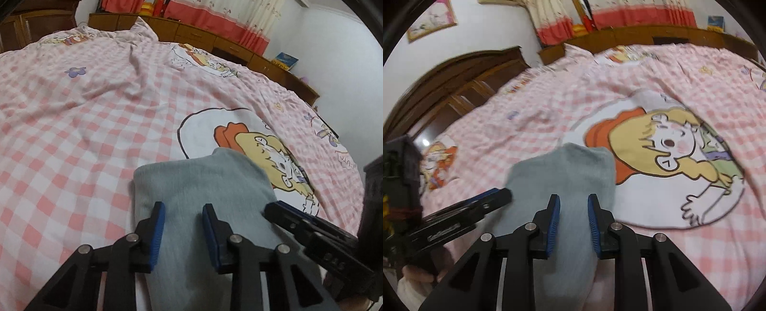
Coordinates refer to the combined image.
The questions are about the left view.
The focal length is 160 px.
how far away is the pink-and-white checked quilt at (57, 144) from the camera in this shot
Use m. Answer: It's 0.153 m away.
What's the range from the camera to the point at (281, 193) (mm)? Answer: Around 212 mm.
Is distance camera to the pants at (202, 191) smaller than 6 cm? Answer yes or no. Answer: No.
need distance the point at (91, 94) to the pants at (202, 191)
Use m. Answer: Approximately 0.257 m.
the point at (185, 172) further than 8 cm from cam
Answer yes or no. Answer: Yes.
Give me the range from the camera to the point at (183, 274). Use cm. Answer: 8.3 cm.
